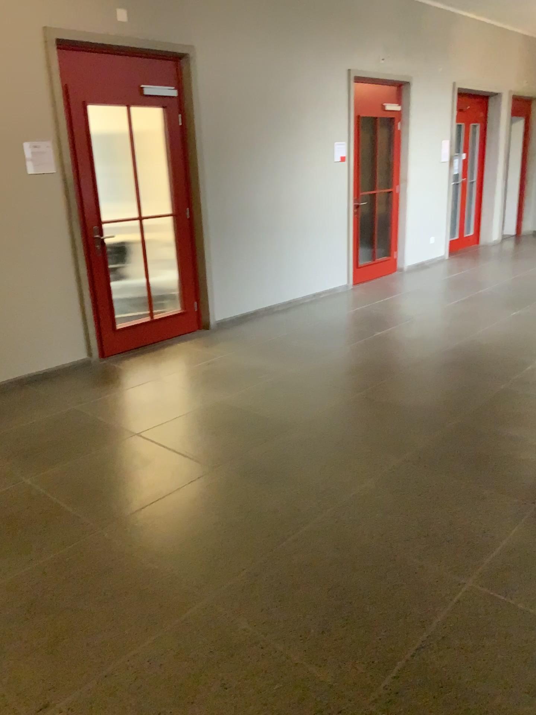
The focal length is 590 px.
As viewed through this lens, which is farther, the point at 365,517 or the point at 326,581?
the point at 365,517

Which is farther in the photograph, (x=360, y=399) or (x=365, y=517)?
(x=360, y=399)

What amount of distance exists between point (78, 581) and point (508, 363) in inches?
135

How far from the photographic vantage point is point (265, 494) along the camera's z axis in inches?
112

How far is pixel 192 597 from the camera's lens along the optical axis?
217 cm

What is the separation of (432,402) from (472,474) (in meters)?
0.93

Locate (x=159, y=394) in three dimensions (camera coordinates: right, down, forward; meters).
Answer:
(-0.75, 0.31, 4.16)

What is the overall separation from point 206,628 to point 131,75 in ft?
13.8

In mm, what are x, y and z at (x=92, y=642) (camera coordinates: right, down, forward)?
(-583, 976, 1979)

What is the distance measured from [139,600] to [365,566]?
86 centimetres

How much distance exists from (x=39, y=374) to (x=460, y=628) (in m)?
3.58

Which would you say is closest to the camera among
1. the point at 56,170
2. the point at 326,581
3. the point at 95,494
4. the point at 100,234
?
the point at 326,581

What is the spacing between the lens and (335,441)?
11.0 ft

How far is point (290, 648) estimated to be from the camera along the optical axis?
1.92 meters

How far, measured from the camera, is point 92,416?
381 cm

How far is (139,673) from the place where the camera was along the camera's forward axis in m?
1.85

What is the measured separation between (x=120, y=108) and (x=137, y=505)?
3.28 m

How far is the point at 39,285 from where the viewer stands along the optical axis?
4.40 meters

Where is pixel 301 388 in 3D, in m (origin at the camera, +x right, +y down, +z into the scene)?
(0.24, 0.27, 4.15)

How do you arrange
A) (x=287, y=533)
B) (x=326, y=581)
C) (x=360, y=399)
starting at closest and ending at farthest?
(x=326, y=581), (x=287, y=533), (x=360, y=399)

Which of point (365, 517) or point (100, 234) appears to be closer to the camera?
point (365, 517)

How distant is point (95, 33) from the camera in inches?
171

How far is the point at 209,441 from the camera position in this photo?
3.42 m
